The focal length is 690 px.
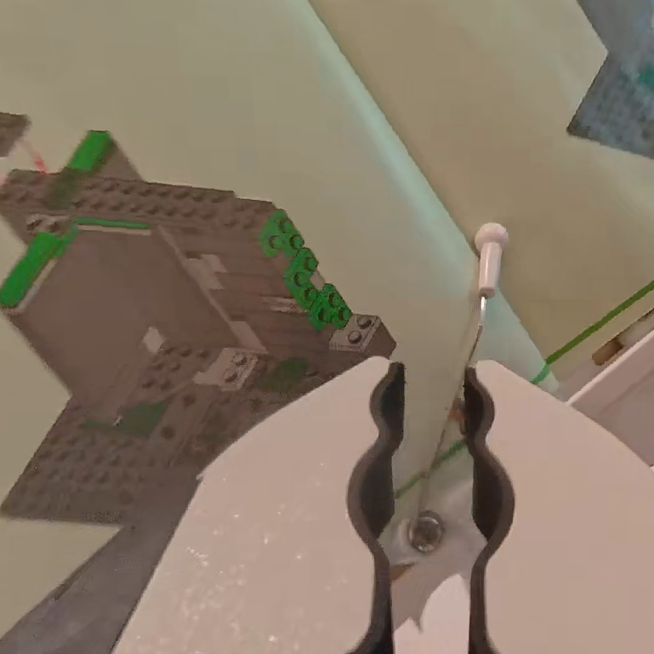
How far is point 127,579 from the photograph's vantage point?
8.0cm

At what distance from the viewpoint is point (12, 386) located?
183 mm

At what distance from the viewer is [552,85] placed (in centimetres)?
22.1

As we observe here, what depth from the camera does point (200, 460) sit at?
0.183 m

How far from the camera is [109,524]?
7.14 inches

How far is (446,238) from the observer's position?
0.658 feet
